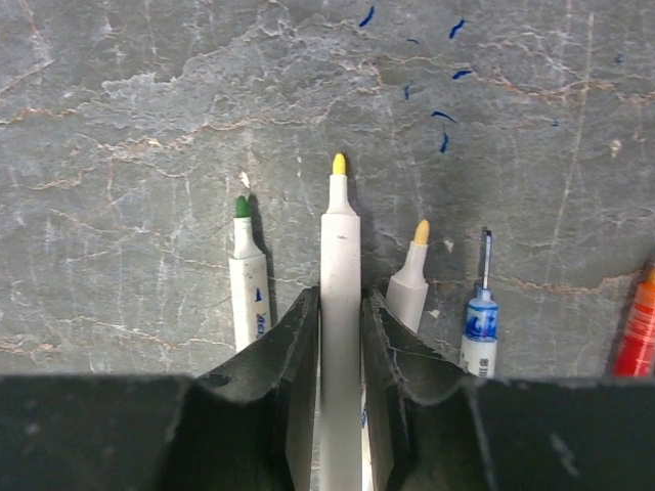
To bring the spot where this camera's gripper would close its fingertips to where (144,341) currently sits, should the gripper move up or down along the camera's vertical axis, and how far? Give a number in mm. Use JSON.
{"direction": "down", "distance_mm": 19}

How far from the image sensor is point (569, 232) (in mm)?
137

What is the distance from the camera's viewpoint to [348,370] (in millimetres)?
133

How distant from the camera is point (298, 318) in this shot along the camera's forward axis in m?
0.113

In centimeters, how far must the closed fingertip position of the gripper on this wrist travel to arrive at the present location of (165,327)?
7.0

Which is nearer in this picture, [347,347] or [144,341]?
[347,347]

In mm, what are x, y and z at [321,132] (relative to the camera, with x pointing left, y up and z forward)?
(2, 37, 146)

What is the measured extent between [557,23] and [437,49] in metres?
0.035

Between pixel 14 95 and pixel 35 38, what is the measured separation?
0.022 meters

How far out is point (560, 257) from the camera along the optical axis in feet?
0.455

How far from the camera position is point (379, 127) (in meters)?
0.143

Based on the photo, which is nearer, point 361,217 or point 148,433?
point 148,433

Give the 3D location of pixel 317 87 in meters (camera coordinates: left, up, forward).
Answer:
(0.003, 0.051, 0.144)

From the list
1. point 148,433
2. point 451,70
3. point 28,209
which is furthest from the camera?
point 28,209

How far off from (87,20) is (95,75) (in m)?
0.018

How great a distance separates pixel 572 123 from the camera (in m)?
0.132

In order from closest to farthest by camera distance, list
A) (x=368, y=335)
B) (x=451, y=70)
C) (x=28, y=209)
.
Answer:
(x=368, y=335) → (x=451, y=70) → (x=28, y=209)

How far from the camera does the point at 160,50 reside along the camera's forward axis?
152mm

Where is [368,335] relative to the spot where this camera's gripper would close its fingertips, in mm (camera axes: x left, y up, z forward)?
(-6, -6, -34)

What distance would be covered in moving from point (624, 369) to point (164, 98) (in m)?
0.177

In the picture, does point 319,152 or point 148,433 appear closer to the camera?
point 148,433

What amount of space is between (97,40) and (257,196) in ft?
0.253

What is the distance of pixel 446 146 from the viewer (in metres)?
0.140

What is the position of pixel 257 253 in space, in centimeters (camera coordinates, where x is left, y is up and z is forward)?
(2.4, -0.3, 15.3)

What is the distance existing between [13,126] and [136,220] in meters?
0.058

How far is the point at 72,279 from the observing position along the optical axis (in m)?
0.173

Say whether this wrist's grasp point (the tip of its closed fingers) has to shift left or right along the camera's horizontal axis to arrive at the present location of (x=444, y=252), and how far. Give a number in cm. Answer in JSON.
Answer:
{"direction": "right", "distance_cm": 3.4}
